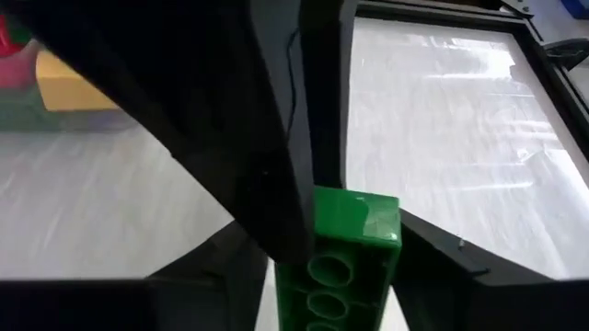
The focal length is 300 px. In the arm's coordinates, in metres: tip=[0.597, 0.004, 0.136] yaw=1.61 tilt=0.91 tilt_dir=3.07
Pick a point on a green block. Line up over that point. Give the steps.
Green block: pixel (332, 289)
Spot straight below the gripper: (283, 280)
Offset right in the image ≈ -0.001 m
Offset up in the image ≈ -0.027 m
Image right, in the arm's axes = (cos(yaw), sin(yaw)) = (cos(1.61), sin(1.61)) = (-0.039, 0.999)
Image up, in the arm's axes = (-sin(yaw), cos(yaw)) = (-0.999, -0.039)
Move = offset right × image right + offset up × image up = -0.001 × (-0.039, 0.999) + (-0.027) × (-0.999, -0.039) = (0.027, 0.000) m
New position = tip + move = (0.597, 0.004) + (0.027, 0.000) = (0.624, 0.004) m
Length of the move = √(0.027² + 0.000²) = 0.027 m
Lined up already (within 0.02 m)? 0.027 ≥ 0.02, so no
